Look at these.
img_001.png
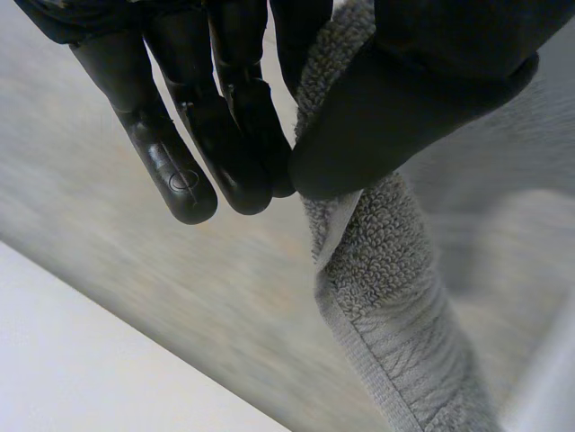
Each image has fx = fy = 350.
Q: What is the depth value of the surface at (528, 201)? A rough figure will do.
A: 559 mm
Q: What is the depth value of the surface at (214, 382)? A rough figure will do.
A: 602 mm
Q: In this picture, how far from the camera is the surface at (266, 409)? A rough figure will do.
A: 593 mm
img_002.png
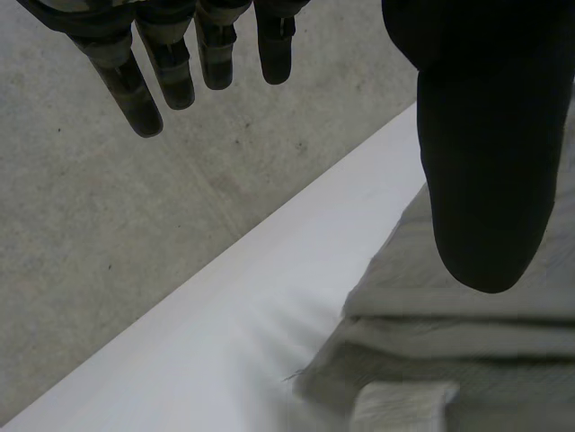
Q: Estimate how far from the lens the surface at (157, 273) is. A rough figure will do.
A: 616 mm
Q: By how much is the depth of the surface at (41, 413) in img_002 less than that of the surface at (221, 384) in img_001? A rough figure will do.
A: 111 mm
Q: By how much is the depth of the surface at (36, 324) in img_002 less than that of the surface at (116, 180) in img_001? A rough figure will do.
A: 90 mm
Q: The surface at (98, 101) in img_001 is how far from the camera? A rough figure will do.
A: 634 mm
